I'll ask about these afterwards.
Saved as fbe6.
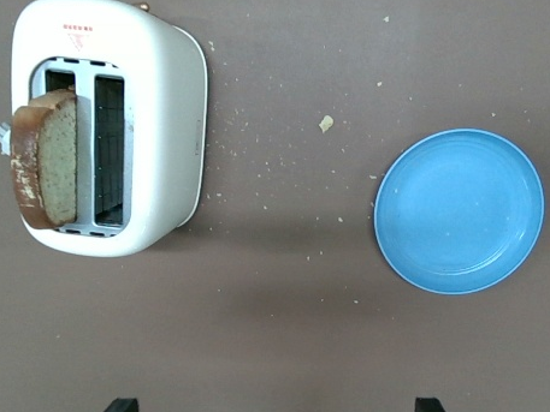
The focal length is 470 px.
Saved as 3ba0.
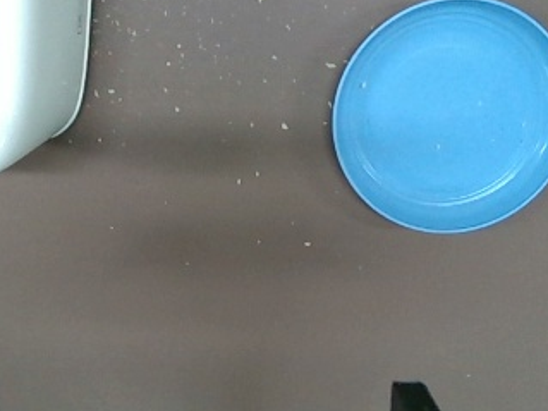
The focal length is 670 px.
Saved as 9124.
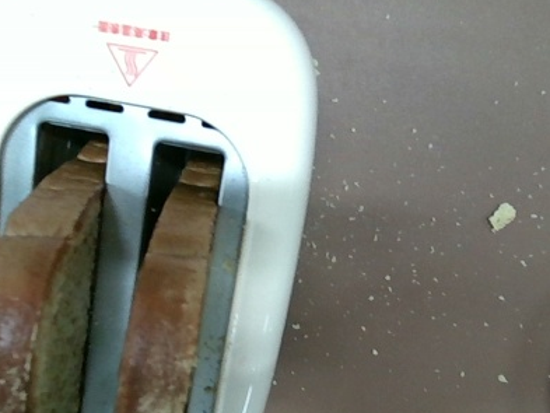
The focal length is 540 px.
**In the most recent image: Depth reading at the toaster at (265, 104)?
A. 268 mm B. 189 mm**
B.

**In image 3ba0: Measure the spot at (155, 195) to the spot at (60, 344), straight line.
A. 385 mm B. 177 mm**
B.

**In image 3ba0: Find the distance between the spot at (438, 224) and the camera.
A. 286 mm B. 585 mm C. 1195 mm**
B.

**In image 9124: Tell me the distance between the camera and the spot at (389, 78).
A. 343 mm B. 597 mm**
A.

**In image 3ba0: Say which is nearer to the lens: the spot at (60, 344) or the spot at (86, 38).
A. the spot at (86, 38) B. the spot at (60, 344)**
A.

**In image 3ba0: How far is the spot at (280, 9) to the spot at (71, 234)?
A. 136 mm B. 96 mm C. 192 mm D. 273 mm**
D.

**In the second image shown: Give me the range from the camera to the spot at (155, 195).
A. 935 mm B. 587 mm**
B.

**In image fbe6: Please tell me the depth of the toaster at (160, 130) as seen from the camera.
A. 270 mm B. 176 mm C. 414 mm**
C.

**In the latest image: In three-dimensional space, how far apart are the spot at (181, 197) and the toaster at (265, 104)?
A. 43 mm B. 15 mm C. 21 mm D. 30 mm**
A.

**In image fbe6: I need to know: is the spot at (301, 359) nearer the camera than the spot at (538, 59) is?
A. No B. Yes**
A.

